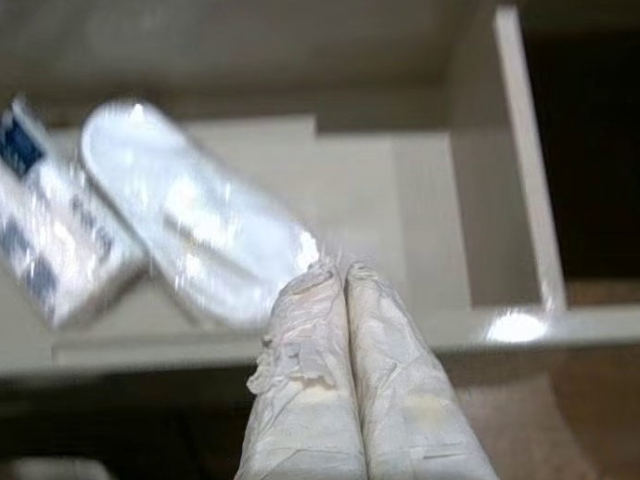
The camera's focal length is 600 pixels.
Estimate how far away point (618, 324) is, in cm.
35.7
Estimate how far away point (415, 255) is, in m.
0.537
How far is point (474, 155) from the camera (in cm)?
48.6
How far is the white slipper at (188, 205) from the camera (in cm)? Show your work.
True size: about 9.7 cm
Edges: (150, 253), (221, 165)
Apparent size = sqrt((221 - 150)^2 + (253 - 165)^2) = 113 px
Depth = focal length * true size / apparent size = 600 * 9.7 / 113 = 51.5 cm
